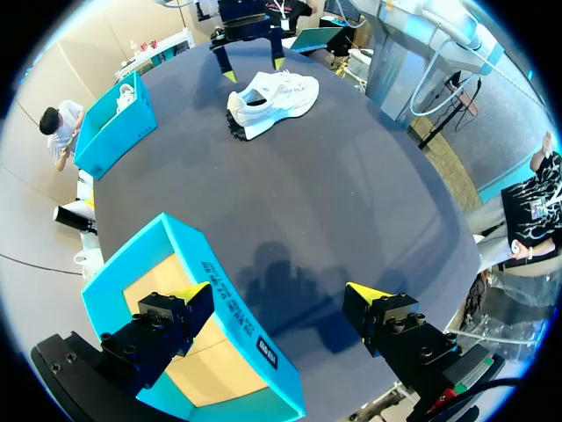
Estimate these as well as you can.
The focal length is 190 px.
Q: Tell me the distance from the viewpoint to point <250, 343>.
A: approx. 21.5 centimetres
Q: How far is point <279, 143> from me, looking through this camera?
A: approx. 42.5 centimetres
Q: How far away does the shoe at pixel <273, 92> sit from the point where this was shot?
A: approx. 35.8 centimetres
